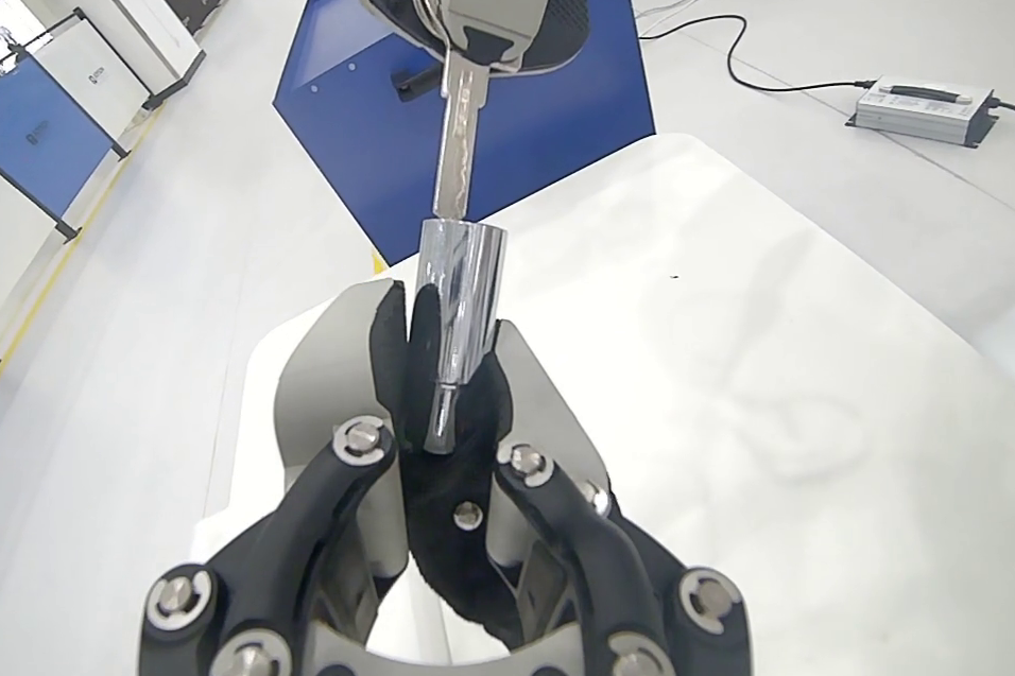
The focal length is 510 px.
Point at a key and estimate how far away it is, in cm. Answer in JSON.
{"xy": [459, 137], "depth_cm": 11.7}
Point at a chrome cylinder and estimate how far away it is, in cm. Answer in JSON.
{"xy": [464, 293], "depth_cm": 10.8}
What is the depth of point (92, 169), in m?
4.247
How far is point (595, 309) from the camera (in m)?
0.467
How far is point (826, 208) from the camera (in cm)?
117.4
